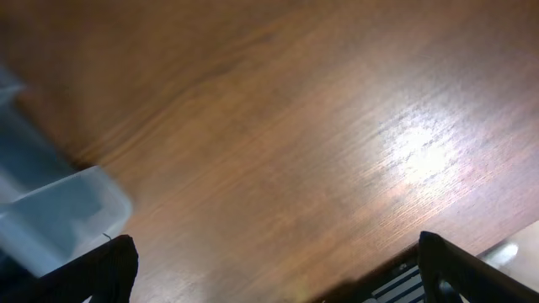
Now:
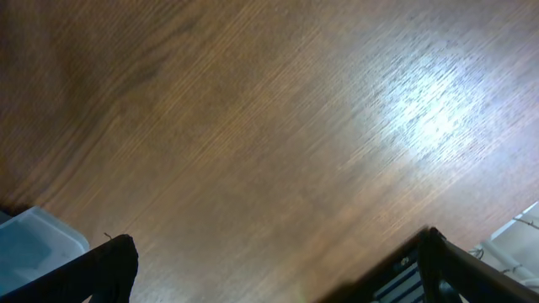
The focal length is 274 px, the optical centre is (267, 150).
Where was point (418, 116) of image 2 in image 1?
[431, 141]
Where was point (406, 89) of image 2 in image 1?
[425, 118]
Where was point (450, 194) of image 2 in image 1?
[448, 212]
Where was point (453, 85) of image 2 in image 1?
[462, 121]
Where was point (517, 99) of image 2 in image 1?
[510, 141]
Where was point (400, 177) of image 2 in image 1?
[409, 190]
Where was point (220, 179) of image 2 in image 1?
[261, 168]
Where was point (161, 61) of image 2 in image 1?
[237, 62]
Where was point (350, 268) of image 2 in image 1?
[354, 267]
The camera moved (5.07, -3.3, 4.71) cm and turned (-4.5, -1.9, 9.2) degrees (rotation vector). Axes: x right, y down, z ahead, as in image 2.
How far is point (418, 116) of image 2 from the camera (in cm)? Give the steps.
In image 1: (431, 141)
Lens distortion: small
With the camera's turn undone = (431, 141) rotated by (4.5, 1.9, -9.2) degrees = (440, 91)
Shift in y = 91 - 116 = -25 px
Pixels from centre = 91 - 150 = -59 px
Depth = (focal length × move down - pixels from centre × move ahead) / shift = (274 × (-3.3) - (-59) × 4.71) / (-25) = (-904.2 - (-277.89)) / (-25) = -626.31 / (-25) = 25.1 cm
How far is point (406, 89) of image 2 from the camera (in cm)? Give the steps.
In image 1: (425, 118)
Lens distortion: small
With the camera's turn undone = (425, 118) rotated by (4.5, 1.9, -9.2) degrees = (431, 68)
Shift in x = 431 - 406 = 25 px
Pixels from centre = 431 - 267 = 164 px
Depth = (focal length × move right - pixels from centre × move ahead) / shift = (274 × 5.07 - 164 × 4.71) / 25 = (1389.18 - 772.44) / 25 = 616.74 / 25 = 24.7 cm
